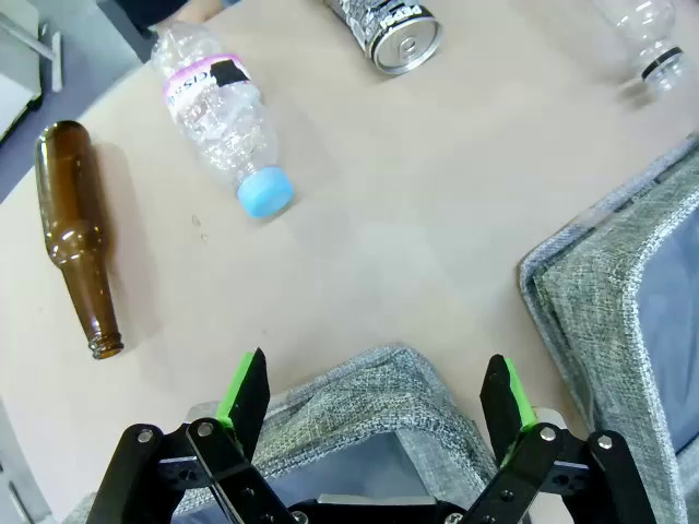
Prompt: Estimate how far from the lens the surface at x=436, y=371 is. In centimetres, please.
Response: 23.1 cm

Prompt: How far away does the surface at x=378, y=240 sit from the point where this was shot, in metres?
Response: 0.244 m

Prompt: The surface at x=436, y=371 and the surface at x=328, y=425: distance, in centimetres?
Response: 10.0 cm

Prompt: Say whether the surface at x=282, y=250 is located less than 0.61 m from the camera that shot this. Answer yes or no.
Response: yes

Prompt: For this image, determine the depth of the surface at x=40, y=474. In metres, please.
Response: 0.270 m

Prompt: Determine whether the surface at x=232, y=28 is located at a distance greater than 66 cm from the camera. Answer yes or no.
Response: no

